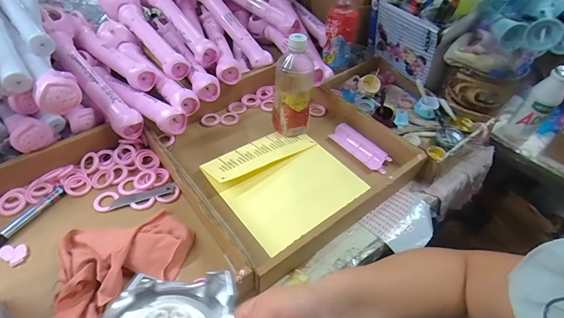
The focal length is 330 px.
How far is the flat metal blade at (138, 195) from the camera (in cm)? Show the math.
Endpoints: (110, 205), (175, 187)
True span ≈ 10.8 cm
Span in pixels = sqrt((175 - 110)^2 + (205 - 187)^2) = 67 px
Distance from the camera = focal length * true span / span in pixels = 330 * 10.8 / 67 = 53.2 cm
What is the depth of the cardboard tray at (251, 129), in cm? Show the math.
Endpoints: (203, 223), (412, 83)
True span ≈ 44.7 cm
Span in pixels = sqrt((412 - 203)^2 + (223 - 83)^2) = 252 px
Distance from the camera = focal length * true span / span in pixels = 330 * 44.7 / 252 = 58.5 cm
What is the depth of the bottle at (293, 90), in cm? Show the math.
Endpoints: (298, 32), (289, 136)
True span ≈ 18.7 cm
Span in pixels = sqrt((298 - 289)^2 + (136 - 32)^2) = 104 px
Distance from the camera = focal length * true span / span in pixels = 330 * 18.7 / 104 = 59.3 cm
